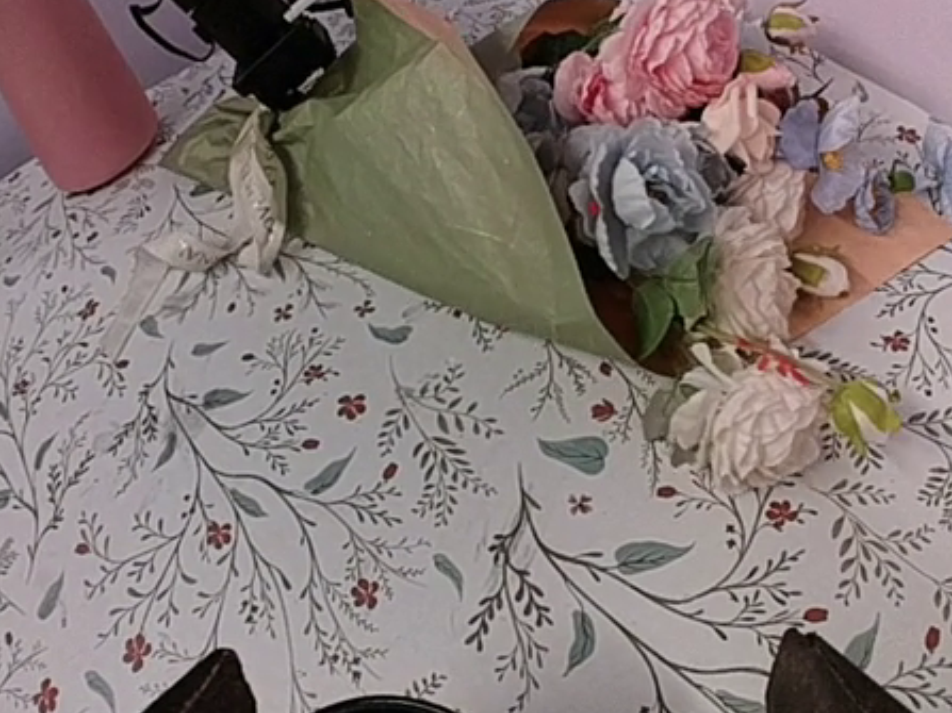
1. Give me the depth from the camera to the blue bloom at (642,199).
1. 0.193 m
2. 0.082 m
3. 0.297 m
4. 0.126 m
3
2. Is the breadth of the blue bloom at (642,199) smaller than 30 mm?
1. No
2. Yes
1
